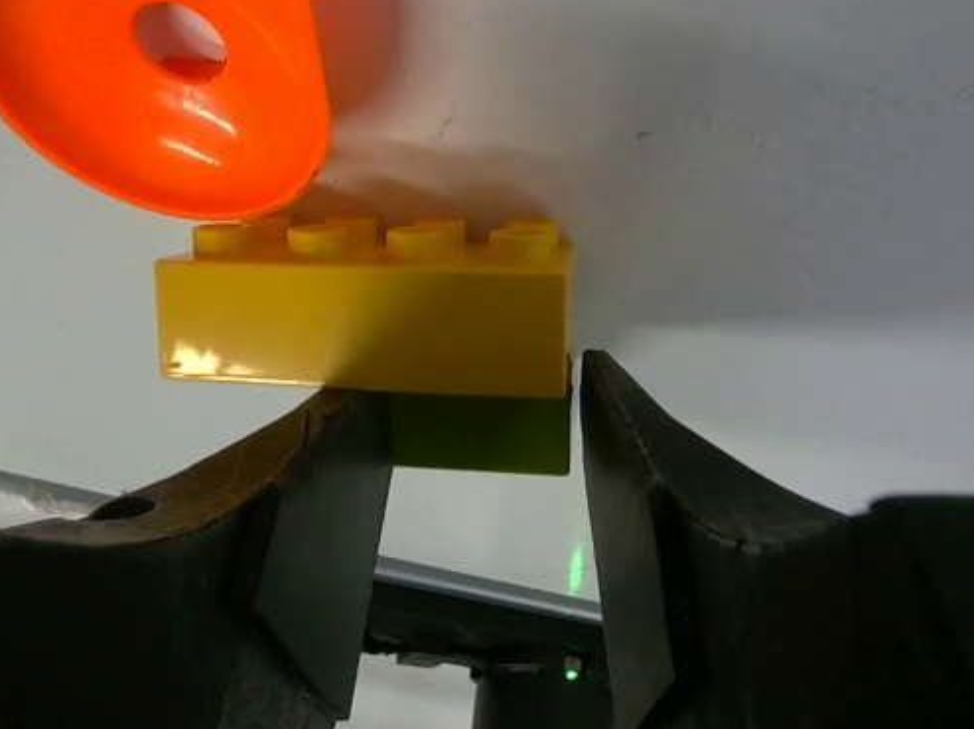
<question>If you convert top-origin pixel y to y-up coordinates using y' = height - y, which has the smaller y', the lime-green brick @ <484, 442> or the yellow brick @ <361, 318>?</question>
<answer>The lime-green brick</answer>
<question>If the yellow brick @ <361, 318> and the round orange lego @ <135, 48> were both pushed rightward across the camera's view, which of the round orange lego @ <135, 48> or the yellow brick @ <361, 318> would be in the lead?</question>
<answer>The yellow brick</answer>
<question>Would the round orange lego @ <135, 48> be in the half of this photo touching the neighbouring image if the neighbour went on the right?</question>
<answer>No</answer>
